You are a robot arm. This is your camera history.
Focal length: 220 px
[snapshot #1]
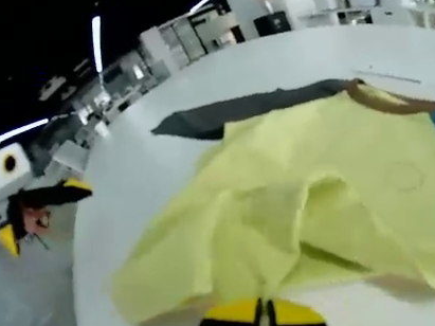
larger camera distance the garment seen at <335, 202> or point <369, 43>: point <369, 43>
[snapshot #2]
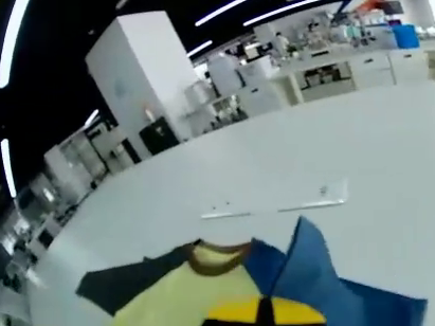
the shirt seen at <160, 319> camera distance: 26.9 cm
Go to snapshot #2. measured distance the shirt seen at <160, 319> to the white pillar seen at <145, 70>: 289.3 cm
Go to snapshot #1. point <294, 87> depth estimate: 35.2 cm
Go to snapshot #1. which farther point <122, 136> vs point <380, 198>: point <122, 136>
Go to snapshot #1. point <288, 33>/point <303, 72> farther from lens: point <288, 33>
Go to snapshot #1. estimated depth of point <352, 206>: 11.3 cm
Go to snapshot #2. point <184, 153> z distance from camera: 101.6 cm
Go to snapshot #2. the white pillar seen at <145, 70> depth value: 262.4 cm
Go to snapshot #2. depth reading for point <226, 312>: 8.3 cm
